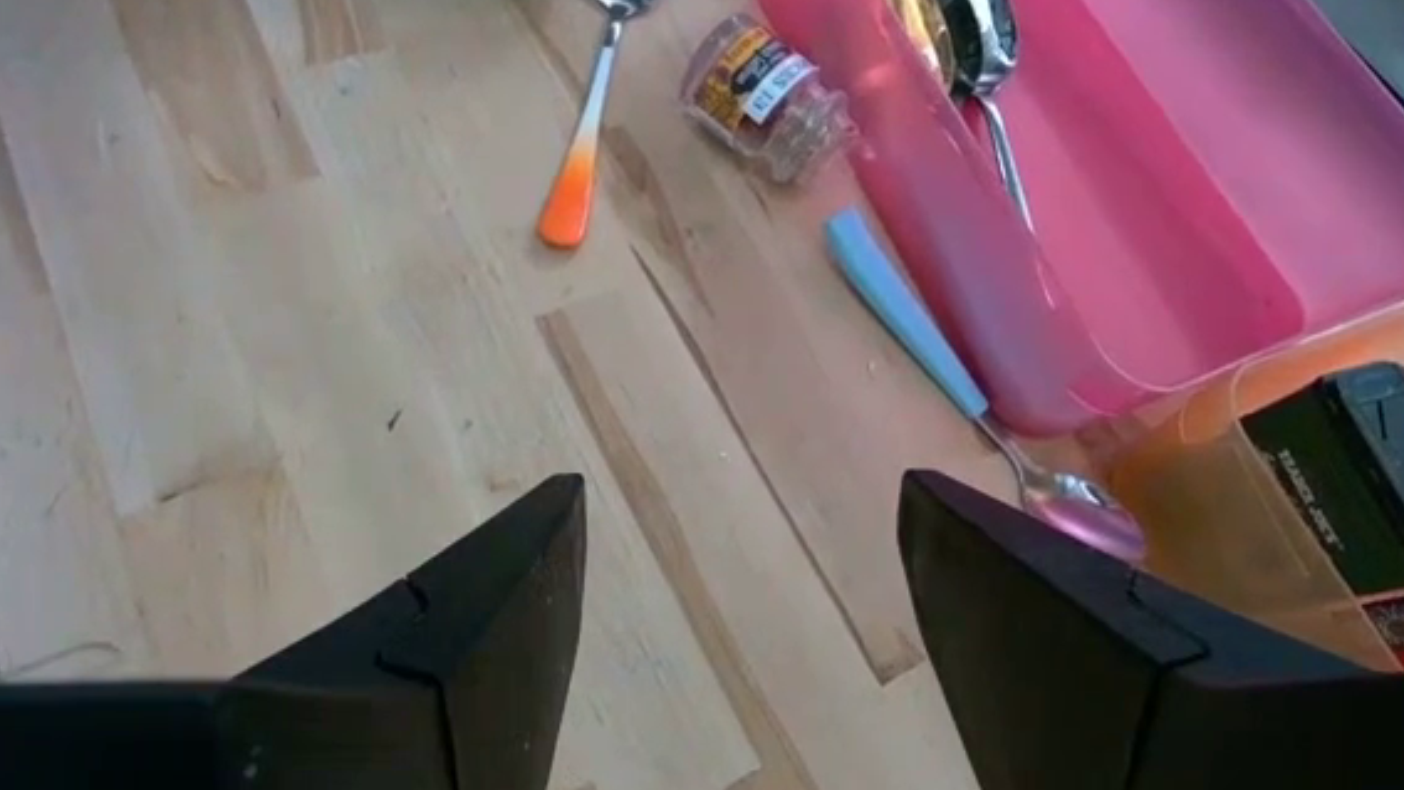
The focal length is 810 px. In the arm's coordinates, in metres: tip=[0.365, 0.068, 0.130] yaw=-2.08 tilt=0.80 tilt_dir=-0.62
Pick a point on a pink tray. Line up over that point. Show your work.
Pink tray: at (1251, 206)
Where the gripper would land: (665, 646)
Error right in the image ≈ 0.262 m
Error up in the image ≈ 0.194 m
Image right, in the arm's axes = (cos(yaw), sin(yaw)) = (cos(-2.08), sin(-2.08)) = (-0.487, -0.873)
Image up, in the arm's axes = (-sin(yaw), cos(yaw)) = (0.873, -0.487)
Move = error right × image right + error up × image up = 0.262 × (-0.487, -0.873) + 0.194 × (0.873, -0.487) = (0.042, -0.323) m
New position = tip + move = (0.365, 0.068) + (0.042, -0.323) = (0.407, -0.255) m
Distance to move = √(0.042² + (-0.323)²) = 0.326 m
Lined up to begin with (within 0.02 m)? 0.326 ≥ 0.02, so no
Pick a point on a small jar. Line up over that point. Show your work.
Small jar: at (756, 97)
Where the gripper would land: (665, 646)
Error right in the image ≈ 0.025 m
Error up in the image ≈ 0.180 m
Image right, in the arm's axes = (cos(yaw), sin(yaw)) = (cos(-2.08), sin(-2.08)) = (-0.487, -0.873)
Image up, in the arm's axes = (-sin(yaw), cos(yaw)) = (0.873, -0.487)
Move = error right × image right + error up × image up = 0.025 × (-0.487, -0.873) + 0.180 × (0.873, -0.487) = (0.145, -0.109) m
New position = tip + move = (0.365, 0.068) + (0.145, -0.109) = (0.510, -0.041) m
Distance to move = √(0.145² + (-0.109)²) = 0.181 m
Lined up to begin with (within 0.02 m)? 0.181 ≥ 0.02, so no
